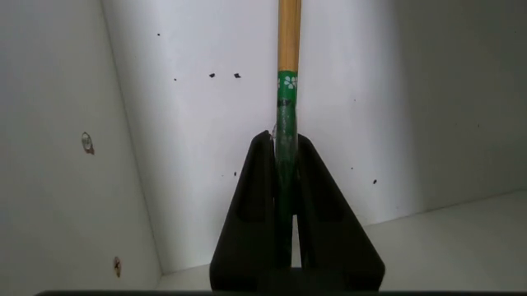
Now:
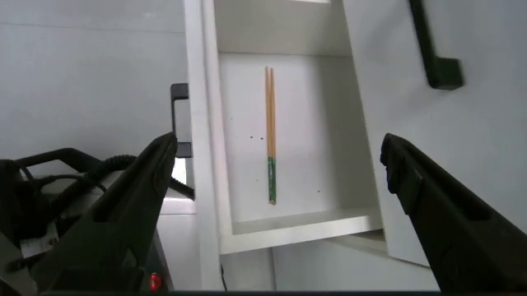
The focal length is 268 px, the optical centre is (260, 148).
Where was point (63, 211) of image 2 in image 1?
out of view
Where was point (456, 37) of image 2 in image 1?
out of view
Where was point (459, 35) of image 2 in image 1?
out of view
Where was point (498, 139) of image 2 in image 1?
out of view
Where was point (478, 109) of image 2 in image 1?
out of view
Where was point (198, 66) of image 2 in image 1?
out of view
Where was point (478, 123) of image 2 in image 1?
out of view
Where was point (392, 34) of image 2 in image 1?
out of view
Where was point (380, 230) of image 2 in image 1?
out of view
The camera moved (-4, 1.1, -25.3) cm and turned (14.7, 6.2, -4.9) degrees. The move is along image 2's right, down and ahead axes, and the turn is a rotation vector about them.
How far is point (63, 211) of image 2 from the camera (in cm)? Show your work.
Match in image 1: out of view, so can't triangulate
Estimated depth ≈ 47.6 cm
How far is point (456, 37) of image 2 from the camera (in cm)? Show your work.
Match in image 1: out of view, so can't triangulate
Estimated depth ≈ 18.6 cm
